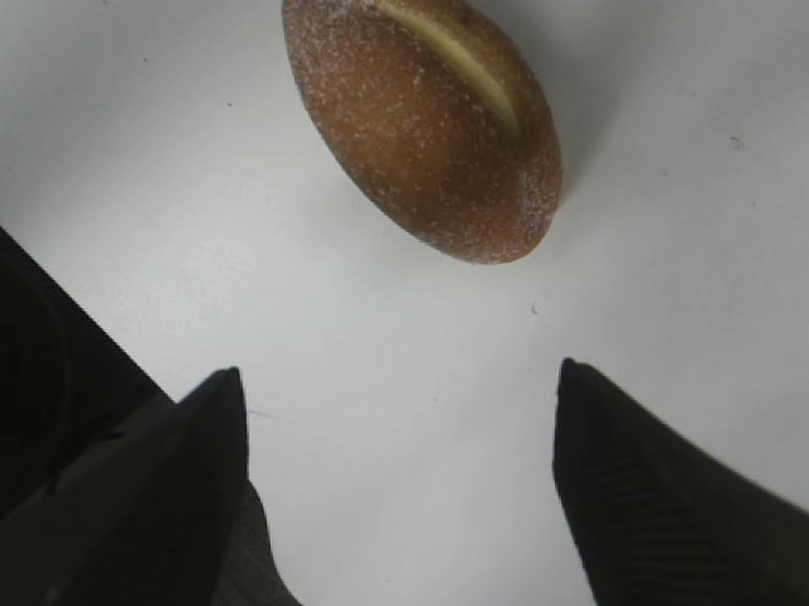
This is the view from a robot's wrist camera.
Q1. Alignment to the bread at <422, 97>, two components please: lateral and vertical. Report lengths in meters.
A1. I'd say 0.008 m right and 0.048 m up.

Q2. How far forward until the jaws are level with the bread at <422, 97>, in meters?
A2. About 0.079 m.

